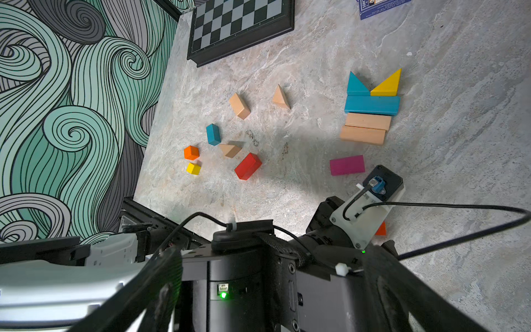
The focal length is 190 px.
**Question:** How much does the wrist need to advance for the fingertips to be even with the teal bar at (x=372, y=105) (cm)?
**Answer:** approx. 29.7 centimeters

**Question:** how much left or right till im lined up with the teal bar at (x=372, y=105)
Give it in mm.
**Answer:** right: 188 millimeters

